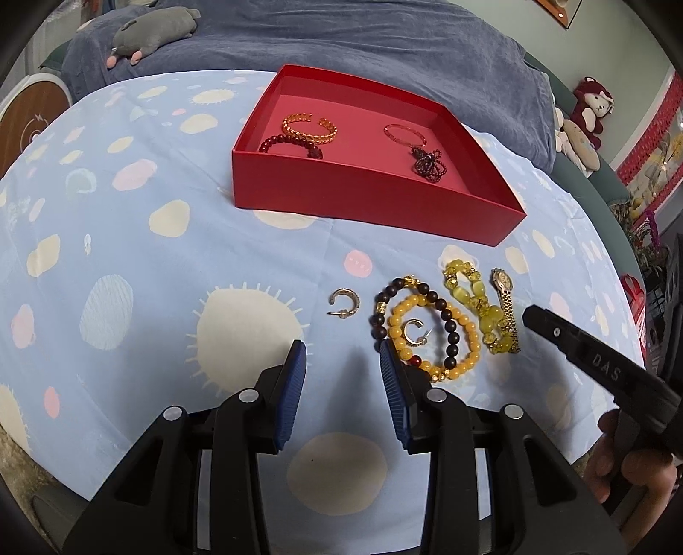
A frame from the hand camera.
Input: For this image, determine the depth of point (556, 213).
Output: 35.9 centimetres.
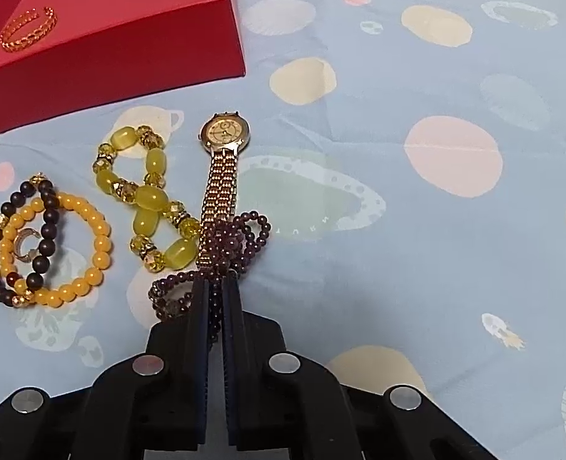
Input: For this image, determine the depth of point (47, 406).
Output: 6.1 centimetres.
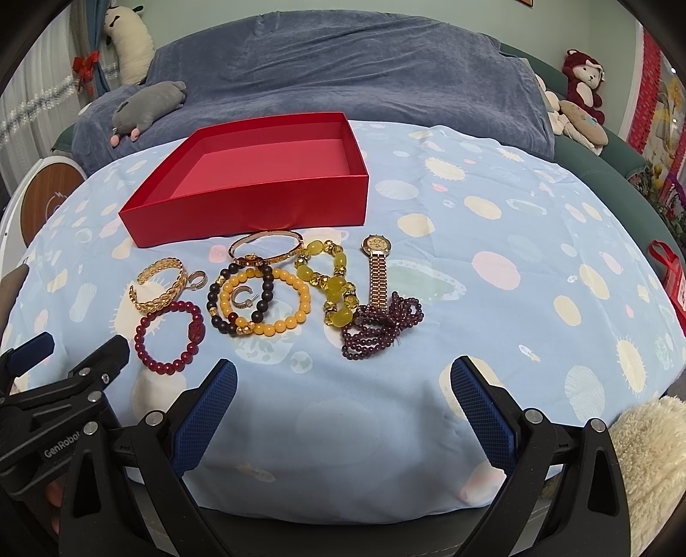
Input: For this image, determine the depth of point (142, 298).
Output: 18.0 centimetres.
